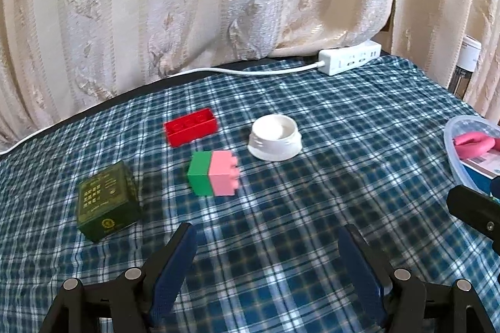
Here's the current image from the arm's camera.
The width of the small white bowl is six centimetres.
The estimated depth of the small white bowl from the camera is twenty-four centimetres.
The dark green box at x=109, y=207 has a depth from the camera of eighteen centimetres.
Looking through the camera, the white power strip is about thirty-nine centimetres away.
